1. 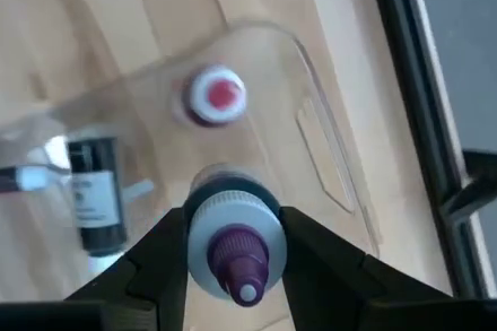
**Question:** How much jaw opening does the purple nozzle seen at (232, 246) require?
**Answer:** Roughly 1.4 cm

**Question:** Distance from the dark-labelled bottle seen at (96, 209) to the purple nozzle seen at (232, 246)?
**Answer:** Roughly 17.8 cm

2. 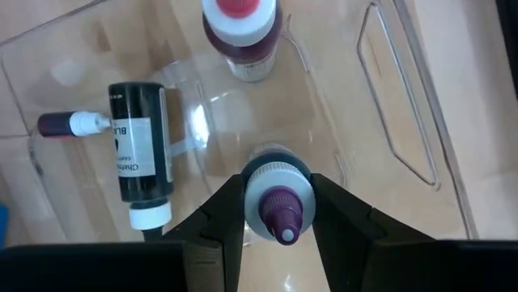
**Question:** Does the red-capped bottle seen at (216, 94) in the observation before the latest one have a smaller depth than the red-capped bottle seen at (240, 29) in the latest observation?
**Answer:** No

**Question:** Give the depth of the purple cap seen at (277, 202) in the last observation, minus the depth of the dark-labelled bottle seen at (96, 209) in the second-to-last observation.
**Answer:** -15.8 cm

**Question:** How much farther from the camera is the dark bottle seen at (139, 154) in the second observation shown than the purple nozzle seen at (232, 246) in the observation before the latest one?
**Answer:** 7.9 cm

